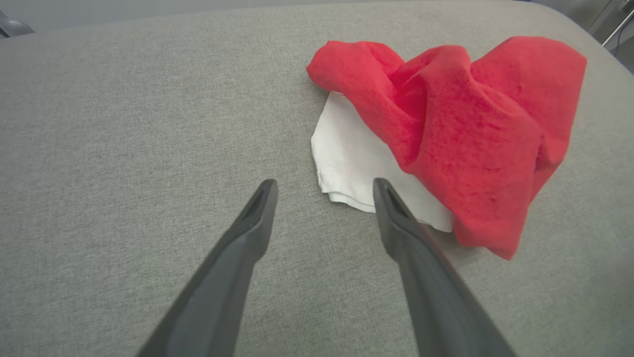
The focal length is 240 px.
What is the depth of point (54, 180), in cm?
17.5
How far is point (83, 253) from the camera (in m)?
0.156
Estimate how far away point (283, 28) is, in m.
0.287
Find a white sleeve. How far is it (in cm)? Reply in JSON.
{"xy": [347, 158], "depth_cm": 20.7}
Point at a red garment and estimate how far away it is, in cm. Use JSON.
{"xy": [460, 129], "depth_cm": 13.4}
